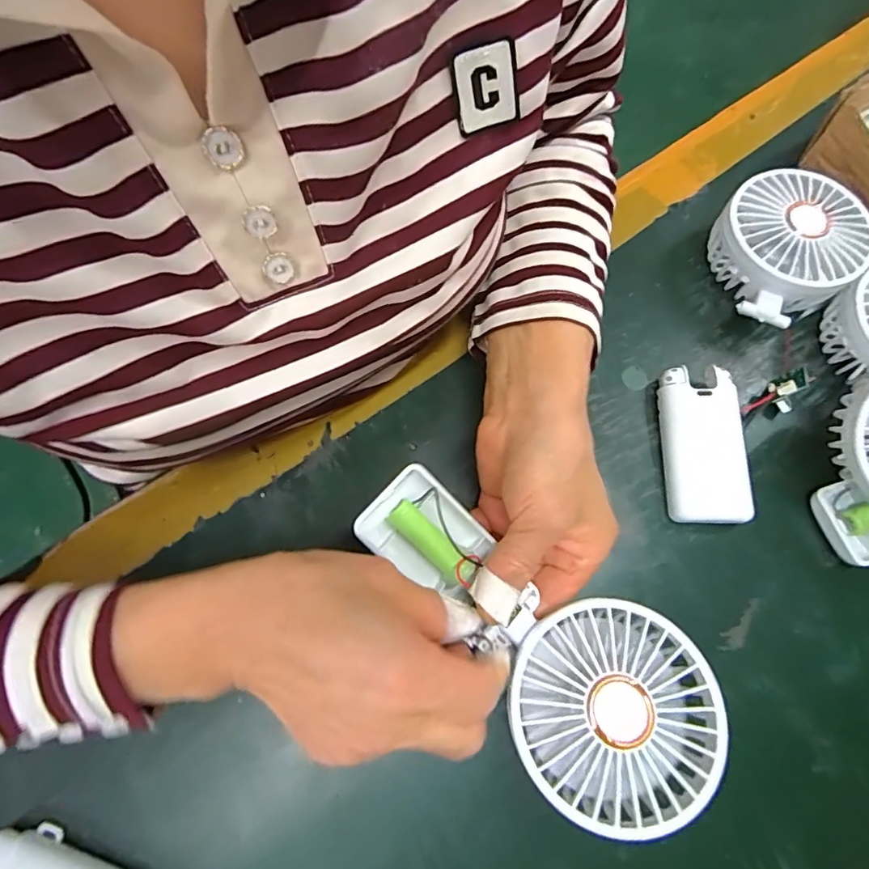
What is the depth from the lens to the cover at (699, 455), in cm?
29.3
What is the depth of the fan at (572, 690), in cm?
22.7
